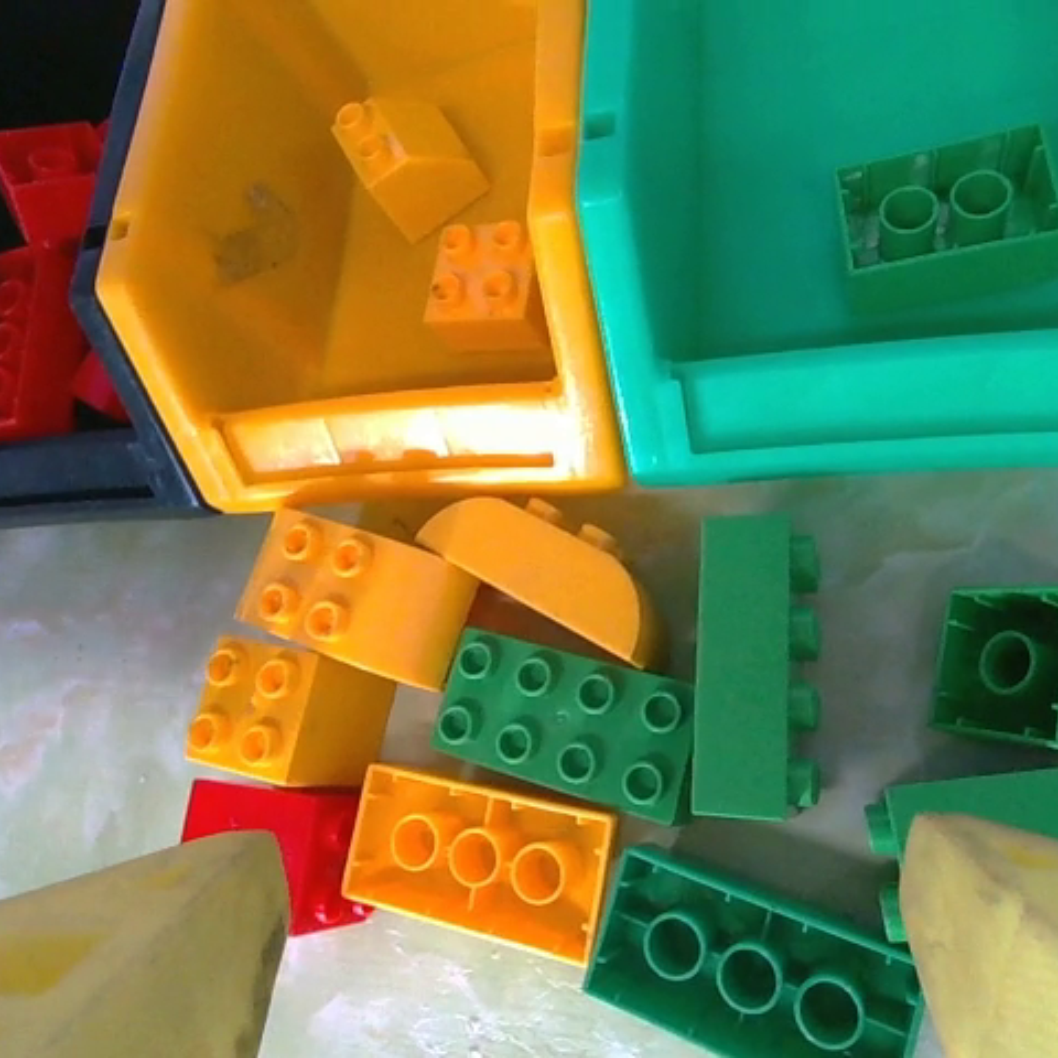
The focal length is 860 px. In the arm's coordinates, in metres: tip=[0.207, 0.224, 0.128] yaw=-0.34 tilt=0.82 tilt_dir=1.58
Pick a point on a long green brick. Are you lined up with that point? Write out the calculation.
Long green brick: pixel (759, 633)
Where the gripper would land if lowered straight down: (768, 835)
Error right in the image: about 0.007 m
Error up in the image: about 0.041 m
Image right, in the arm's axes = (cos(yaw), sin(yaw)) = (cos(-0.34), sin(-0.34)) = (0.943, -0.333)
Image up, in the arm's axes = (-sin(yaw), cos(yaw)) = (0.333, 0.943)
Move = error right * image right + error up * image up = 0.007 * (0.943, -0.333) + 0.041 * (0.333, 0.943) = (0.020, 0.036) m
New position = tip + move = (0.207, 0.224) + (0.020, 0.036) = (0.227, 0.260) m
Distance to move = sqrt(0.020^2 + 0.036^2) = 0.041 m
Lined up (within 0.02 m)? 0.041 >= 0.02, so no
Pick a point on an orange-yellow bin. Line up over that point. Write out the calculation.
Orange-yellow bin: pixel (265, 292)
Where the gripper would land if lowered straight down: (768, 835)
Error right in the image: about -0.124 m
Error up in the image: about 0.151 m
Image right, in the arm's axes = (cos(yaw), sin(yaw)) = (cos(-0.34), sin(-0.34)) = (0.943, -0.333)
Image up, in the arm's axes = (-sin(yaw), cos(yaw)) = (0.333, 0.943)
Move = error right * image right + error up * image up = -0.124 * (0.943, -0.333) + 0.151 * (0.333, 0.943) = (-0.067, 0.184) m
New position = tip + move = (0.207, 0.224) + (-0.067, 0.184) = (0.140, 0.408) m
Distance to move = sqrt((-0.067)^2 + 0.184^2) = 0.196 m
Lined up before moving (within 0.02 m)? 0.196 >= 0.02, so no
